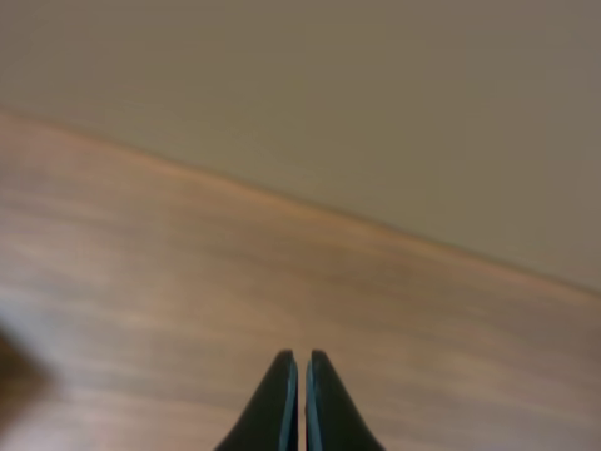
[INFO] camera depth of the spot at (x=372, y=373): 38.1 centimetres
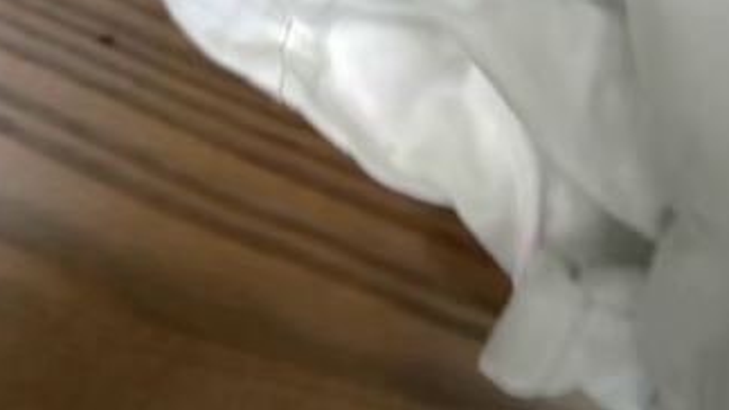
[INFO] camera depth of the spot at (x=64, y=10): 17.2 centimetres
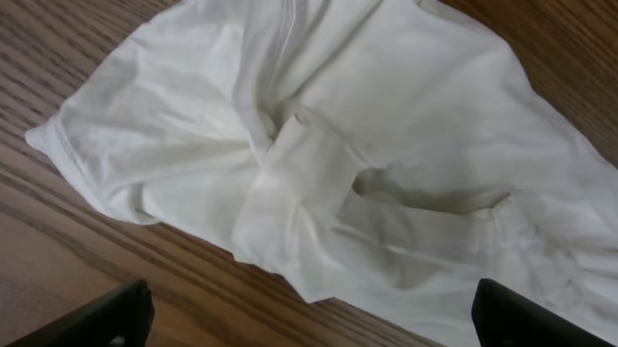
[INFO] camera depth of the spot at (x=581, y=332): 6.2 centimetres
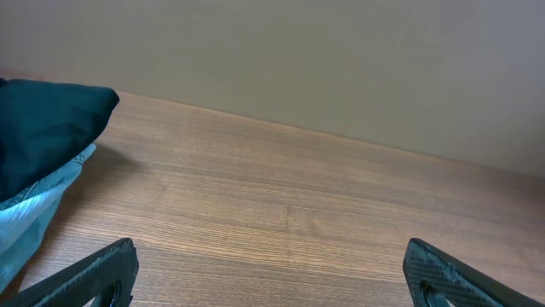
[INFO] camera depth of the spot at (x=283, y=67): 56.4 centimetres
